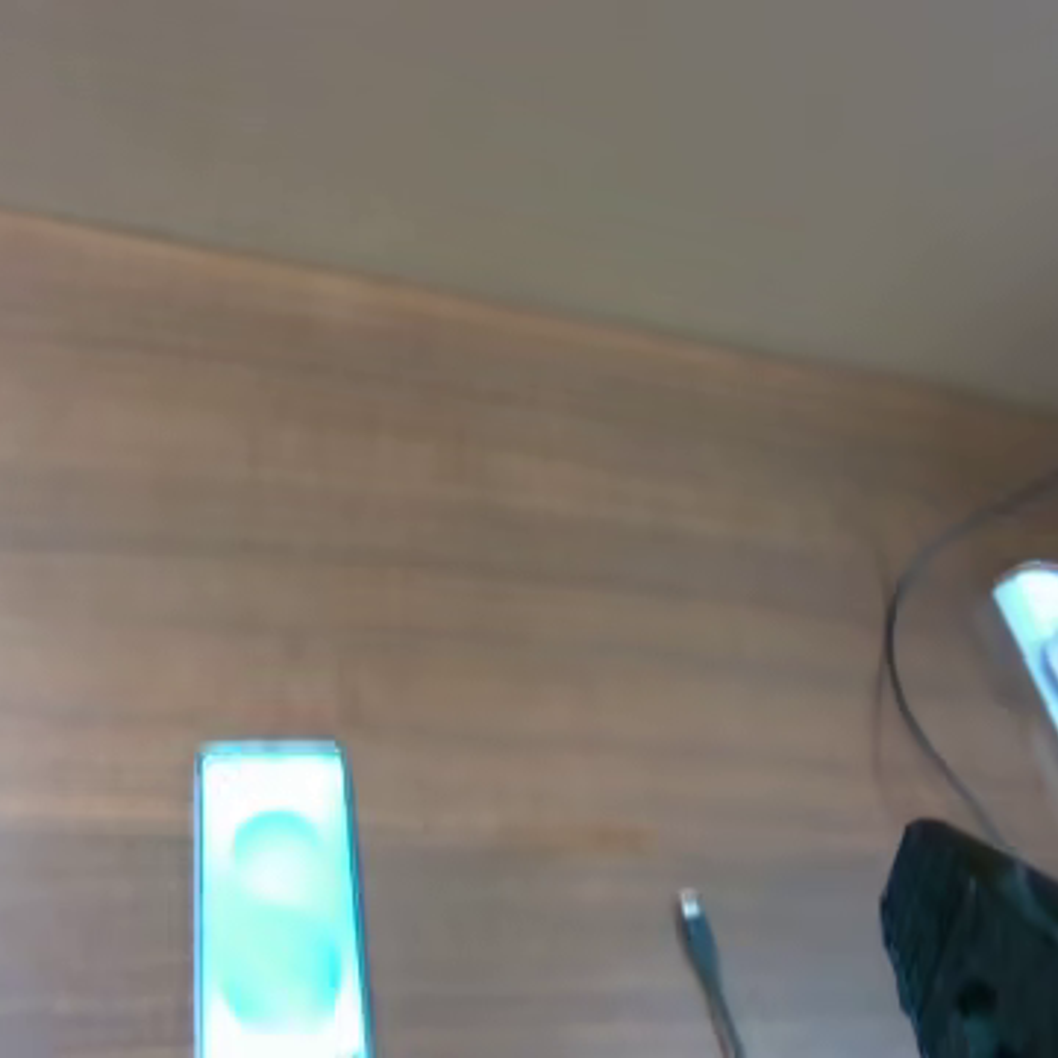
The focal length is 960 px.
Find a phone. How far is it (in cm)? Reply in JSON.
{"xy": [283, 997], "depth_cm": 39.5}
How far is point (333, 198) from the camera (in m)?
0.607
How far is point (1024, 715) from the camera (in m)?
0.617
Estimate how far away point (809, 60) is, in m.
0.540
